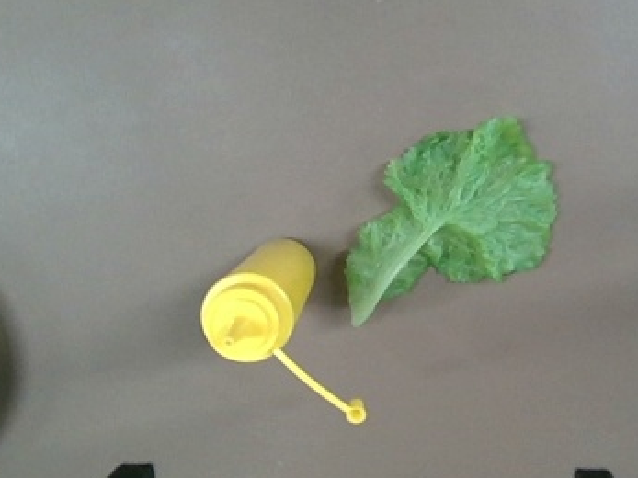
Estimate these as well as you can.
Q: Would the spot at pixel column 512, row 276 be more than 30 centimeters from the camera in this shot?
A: Yes.
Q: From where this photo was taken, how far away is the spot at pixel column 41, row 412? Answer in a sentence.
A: The scene depth at the spot at pixel column 41, row 412 is 54.6 centimeters.
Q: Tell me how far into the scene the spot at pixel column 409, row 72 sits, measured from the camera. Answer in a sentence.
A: Seen from the camera, the spot at pixel column 409, row 72 lies at a depth of 48.6 centimeters.
